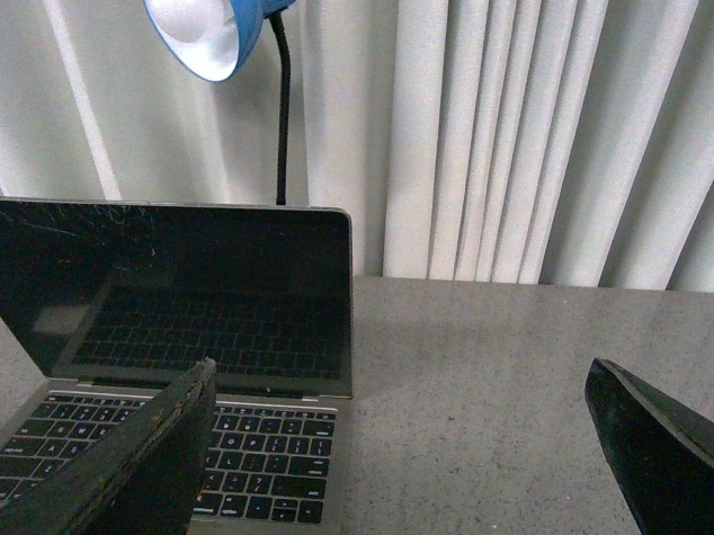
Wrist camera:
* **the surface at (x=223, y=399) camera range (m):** 0.426
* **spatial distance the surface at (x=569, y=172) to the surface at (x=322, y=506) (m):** 0.488
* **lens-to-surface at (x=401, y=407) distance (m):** 0.429
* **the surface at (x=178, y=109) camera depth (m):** 0.585
